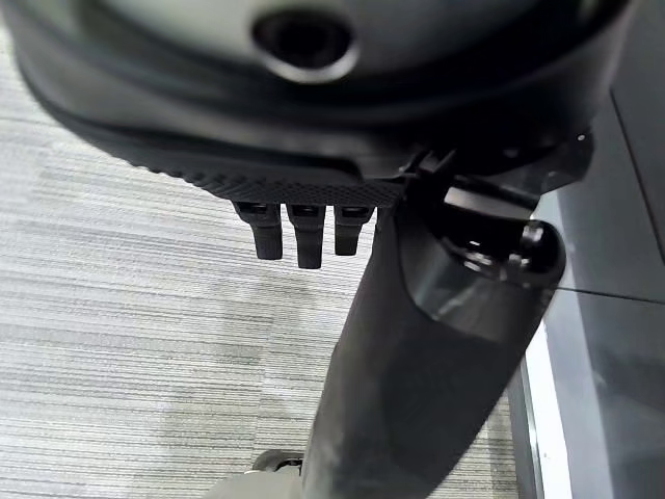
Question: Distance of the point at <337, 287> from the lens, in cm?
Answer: 65.1 centimetres

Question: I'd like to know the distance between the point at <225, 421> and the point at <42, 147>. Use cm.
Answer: 63.7 centimetres

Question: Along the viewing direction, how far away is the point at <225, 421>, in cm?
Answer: 53.6 centimetres

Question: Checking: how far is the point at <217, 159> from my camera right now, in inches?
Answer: 2.5 inches

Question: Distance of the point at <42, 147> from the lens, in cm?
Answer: 61.4 centimetres

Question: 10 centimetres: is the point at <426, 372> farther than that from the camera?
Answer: nope

